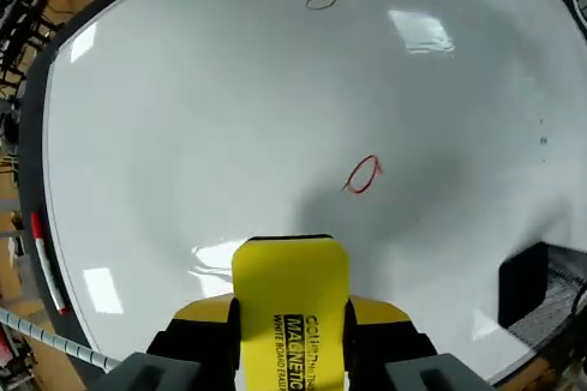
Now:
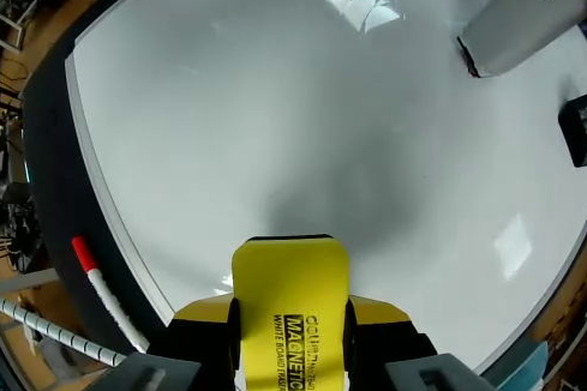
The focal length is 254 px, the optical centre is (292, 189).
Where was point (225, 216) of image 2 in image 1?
[96, 244]
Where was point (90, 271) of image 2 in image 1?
[37, 239]
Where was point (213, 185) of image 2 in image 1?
[93, 221]
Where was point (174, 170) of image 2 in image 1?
[78, 200]
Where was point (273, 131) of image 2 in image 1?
[126, 199]
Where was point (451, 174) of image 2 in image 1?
hidden
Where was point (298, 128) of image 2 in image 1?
[139, 204]
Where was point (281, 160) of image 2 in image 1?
[126, 223]
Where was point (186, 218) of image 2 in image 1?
[80, 235]
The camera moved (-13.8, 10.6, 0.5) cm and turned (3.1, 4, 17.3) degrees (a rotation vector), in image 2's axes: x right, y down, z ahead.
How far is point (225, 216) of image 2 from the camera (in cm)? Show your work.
Same point in image 1: (96, 244)
Lens distortion: too large to triangulate
Depth ≈ 17.4 cm
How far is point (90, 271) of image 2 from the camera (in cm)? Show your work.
Same point in image 1: (37, 239)
Lens distortion: too large to triangulate
Depth ≈ 17.3 cm
